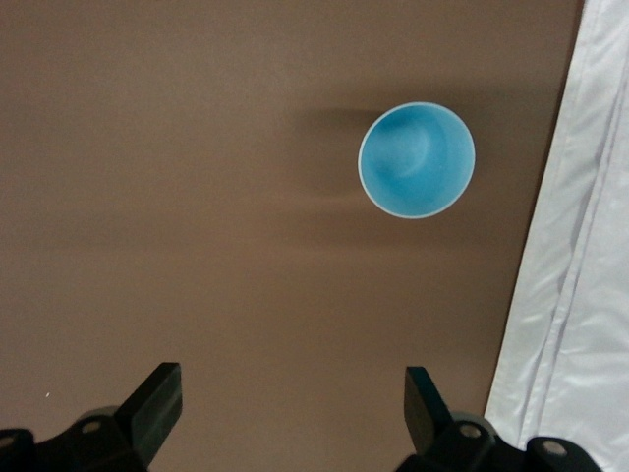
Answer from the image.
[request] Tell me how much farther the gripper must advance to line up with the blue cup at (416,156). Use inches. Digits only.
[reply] 7.0
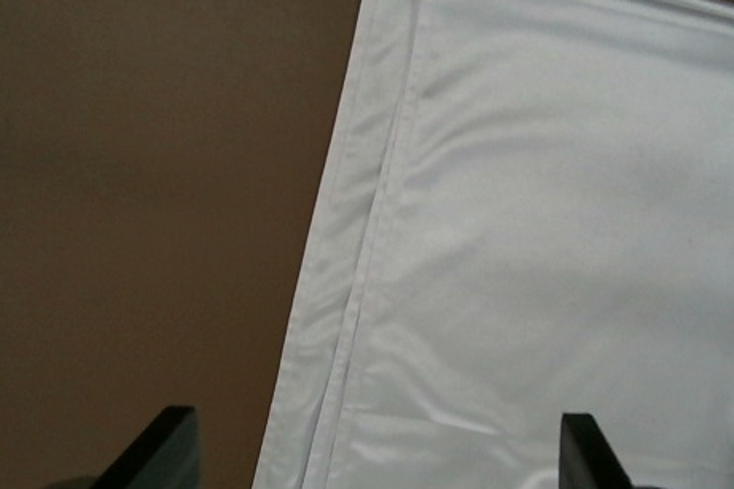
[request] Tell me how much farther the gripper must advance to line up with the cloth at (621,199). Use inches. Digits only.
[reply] 12.1
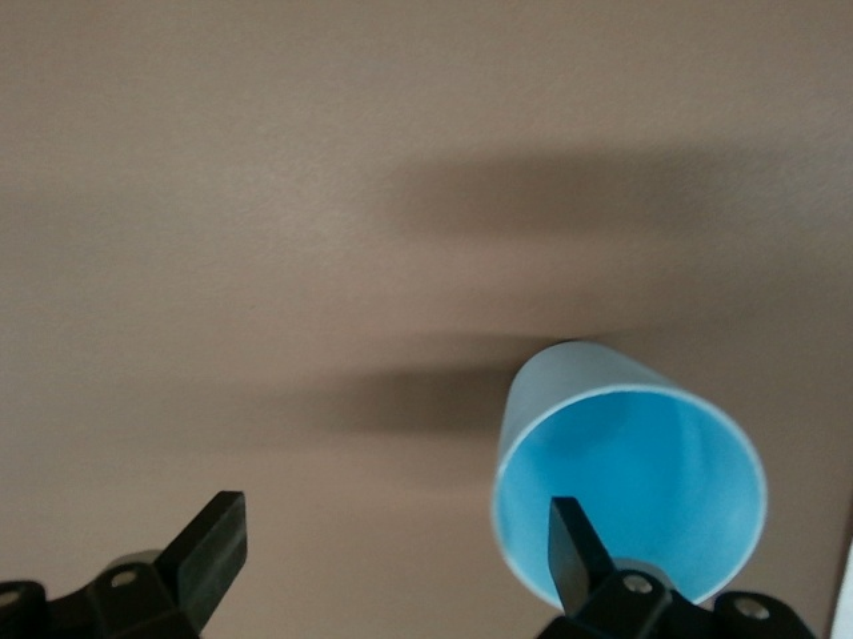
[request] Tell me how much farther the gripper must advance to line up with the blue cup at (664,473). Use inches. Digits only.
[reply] 1.3
